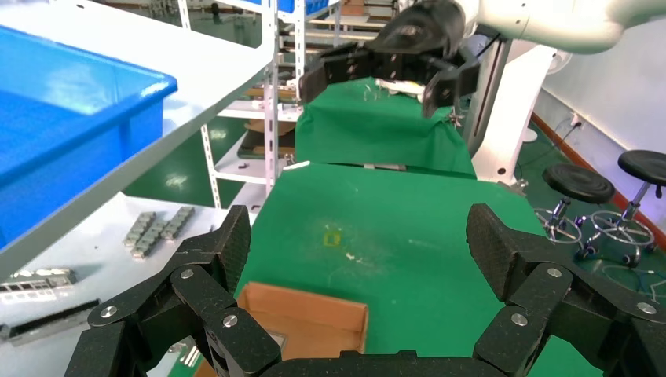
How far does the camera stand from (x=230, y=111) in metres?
1.460

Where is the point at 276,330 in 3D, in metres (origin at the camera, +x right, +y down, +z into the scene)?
(-0.084, 0.203, 0.503)

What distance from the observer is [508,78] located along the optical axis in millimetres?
1757

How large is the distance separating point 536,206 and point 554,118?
56.70 inches

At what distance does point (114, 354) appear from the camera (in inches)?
3.07

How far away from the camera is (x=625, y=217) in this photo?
2030mm

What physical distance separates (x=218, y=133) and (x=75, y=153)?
281.8 cm

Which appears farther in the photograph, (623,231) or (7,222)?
(623,231)

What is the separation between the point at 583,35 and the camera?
0.500 m

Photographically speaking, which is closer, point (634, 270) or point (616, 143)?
point (634, 270)

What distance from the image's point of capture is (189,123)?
420 mm

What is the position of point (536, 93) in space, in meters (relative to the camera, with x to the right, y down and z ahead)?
(1.038, -0.511, 1.736)

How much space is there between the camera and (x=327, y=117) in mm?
1386

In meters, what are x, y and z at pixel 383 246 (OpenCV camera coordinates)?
(0.096, 0.103, 0.662)

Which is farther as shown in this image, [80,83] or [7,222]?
[80,83]

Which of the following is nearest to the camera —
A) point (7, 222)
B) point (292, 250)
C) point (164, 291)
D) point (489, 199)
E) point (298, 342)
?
point (164, 291)

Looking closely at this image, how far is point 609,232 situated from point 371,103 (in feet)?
5.827

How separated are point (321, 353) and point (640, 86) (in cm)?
304.0

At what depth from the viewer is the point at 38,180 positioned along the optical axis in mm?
234

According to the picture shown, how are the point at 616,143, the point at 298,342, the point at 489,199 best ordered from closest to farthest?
1. the point at 298,342
2. the point at 489,199
3. the point at 616,143

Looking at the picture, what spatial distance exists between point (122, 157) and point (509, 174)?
2077 mm

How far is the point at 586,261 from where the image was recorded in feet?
6.530

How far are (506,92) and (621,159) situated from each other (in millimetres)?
734
